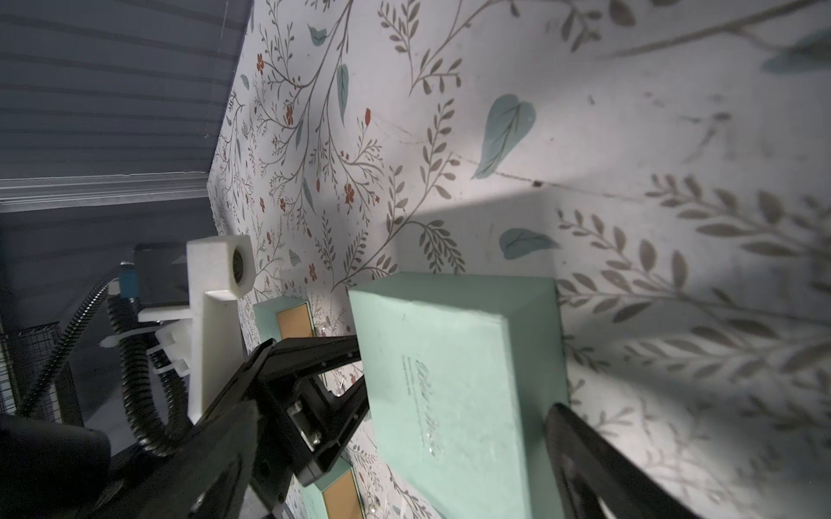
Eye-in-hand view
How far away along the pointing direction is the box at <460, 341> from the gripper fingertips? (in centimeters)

1.3 cm

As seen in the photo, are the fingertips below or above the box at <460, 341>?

below

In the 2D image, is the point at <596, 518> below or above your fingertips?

below

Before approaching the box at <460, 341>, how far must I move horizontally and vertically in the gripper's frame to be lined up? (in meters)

right by 0.018 m, then up by 0.020 m

